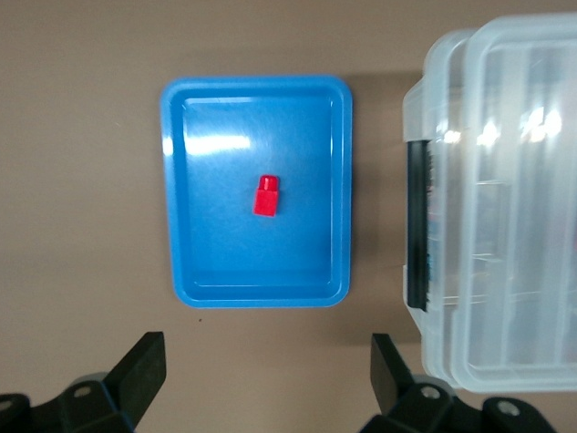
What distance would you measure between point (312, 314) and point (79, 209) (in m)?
0.394

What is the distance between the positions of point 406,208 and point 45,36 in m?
0.573

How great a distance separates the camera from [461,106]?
1.171ft

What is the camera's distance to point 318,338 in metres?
0.570

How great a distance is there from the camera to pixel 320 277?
552 millimetres

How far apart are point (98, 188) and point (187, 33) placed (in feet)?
0.853

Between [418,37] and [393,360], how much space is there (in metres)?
0.503

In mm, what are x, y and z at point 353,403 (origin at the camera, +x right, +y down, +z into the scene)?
(109, 316, 589)

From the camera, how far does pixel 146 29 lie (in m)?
0.494

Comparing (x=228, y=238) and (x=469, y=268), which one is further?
(x=228, y=238)

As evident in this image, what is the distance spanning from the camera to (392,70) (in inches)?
19.84

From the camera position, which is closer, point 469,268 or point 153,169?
point 469,268

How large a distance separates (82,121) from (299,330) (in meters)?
0.456

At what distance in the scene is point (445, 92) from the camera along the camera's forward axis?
0.346 metres

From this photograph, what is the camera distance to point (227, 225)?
0.539 metres

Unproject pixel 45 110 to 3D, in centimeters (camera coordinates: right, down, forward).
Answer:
(-35.3, -15.3, 51.1)

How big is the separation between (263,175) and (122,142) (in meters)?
0.214

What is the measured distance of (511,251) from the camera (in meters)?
0.395

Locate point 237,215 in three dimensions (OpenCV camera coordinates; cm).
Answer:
(-7.7, -0.1, 53.6)

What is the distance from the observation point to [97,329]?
566mm
